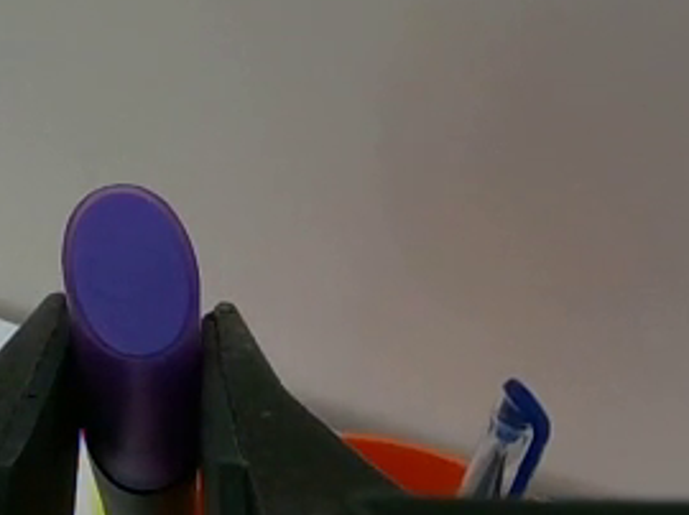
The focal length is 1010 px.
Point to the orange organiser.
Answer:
[424,470]

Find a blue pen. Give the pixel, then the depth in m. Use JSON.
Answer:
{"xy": [503, 439], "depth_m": 0.225}

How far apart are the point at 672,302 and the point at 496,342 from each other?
61 millimetres

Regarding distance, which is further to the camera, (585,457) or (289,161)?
(585,457)

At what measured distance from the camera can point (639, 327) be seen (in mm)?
342

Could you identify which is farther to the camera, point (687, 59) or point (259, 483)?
point (687, 59)

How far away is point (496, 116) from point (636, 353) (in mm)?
98

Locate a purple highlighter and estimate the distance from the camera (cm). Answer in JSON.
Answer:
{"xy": [133, 294], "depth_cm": 10.9}

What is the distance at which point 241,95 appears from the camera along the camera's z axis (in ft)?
1.075

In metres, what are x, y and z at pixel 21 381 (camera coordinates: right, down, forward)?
(-0.034, 0.013, 0.103)

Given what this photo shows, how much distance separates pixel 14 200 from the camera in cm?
39.3

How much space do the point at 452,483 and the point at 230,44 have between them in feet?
0.485

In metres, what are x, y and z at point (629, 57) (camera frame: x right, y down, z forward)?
(0.076, -0.054, 0.282)

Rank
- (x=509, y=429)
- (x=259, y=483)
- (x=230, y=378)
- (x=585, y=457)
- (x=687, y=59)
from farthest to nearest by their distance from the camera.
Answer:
(x=585, y=457) → (x=687, y=59) → (x=509, y=429) → (x=230, y=378) → (x=259, y=483)

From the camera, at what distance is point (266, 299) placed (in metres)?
0.385

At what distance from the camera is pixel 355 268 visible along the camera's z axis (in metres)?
0.362

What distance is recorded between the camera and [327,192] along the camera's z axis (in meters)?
0.343

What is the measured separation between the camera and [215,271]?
384 millimetres

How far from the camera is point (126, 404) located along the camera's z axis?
110 millimetres

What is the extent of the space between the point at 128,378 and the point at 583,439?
0.977 feet
